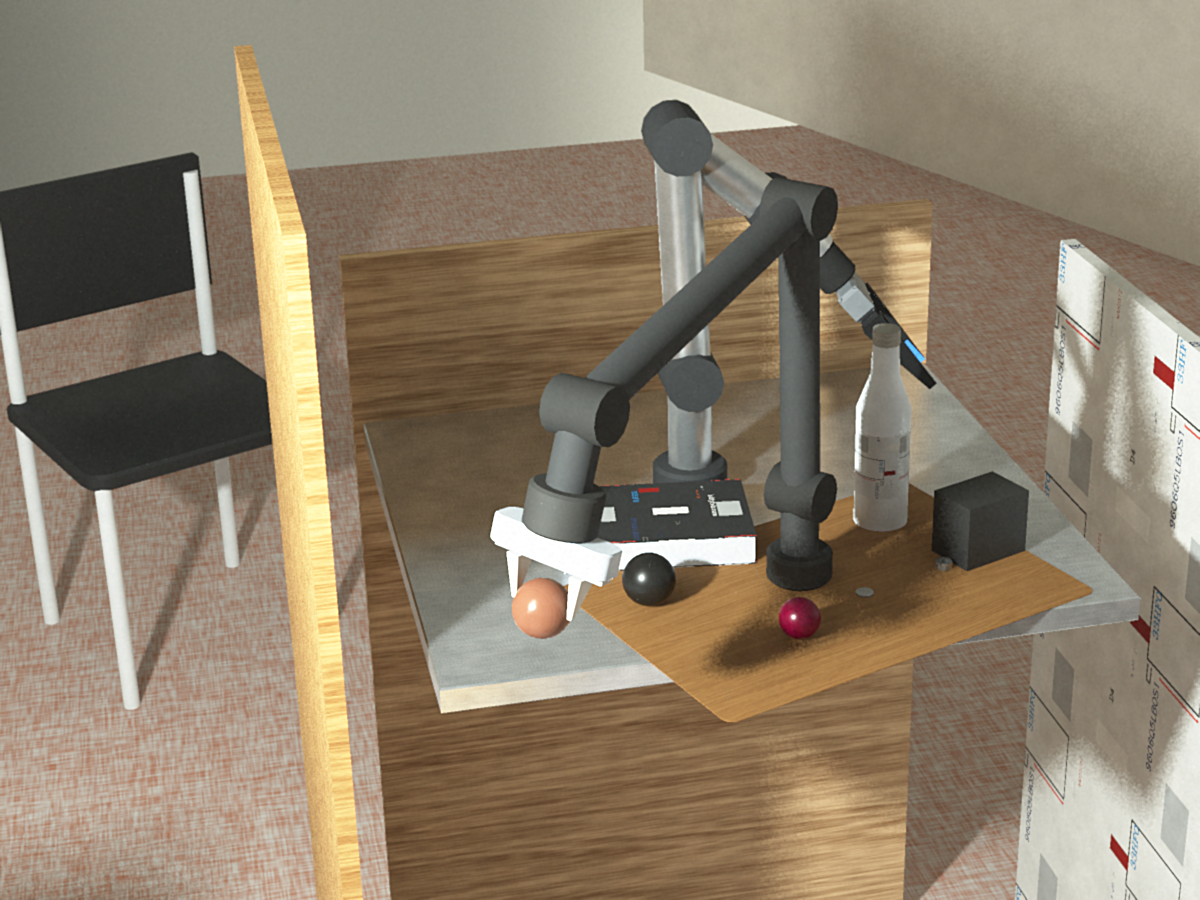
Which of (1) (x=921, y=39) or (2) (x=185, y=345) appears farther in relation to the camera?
(1) (x=921, y=39)

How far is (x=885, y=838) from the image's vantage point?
3.189 metres

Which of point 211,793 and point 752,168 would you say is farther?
point 211,793

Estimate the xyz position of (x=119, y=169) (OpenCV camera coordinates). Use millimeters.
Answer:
(-868, -507, 3918)

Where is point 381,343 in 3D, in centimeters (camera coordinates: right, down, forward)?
(-27.2, -13.3, 269.9)

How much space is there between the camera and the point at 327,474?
4710 millimetres

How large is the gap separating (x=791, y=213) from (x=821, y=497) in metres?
0.325

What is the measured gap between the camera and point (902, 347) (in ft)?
7.996

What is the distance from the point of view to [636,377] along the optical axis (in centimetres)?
189.5

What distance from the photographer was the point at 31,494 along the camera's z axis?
4021 millimetres

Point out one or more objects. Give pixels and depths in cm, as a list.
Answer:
- ball (648, 579): 223.9 cm

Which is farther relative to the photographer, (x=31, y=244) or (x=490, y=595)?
(x=31, y=244)

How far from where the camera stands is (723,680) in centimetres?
213.4

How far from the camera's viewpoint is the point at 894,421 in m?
2.359

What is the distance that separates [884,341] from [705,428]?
251mm

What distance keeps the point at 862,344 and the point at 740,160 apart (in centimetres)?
53.4

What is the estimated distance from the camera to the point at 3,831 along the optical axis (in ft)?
11.554

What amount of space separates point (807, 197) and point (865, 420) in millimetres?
350
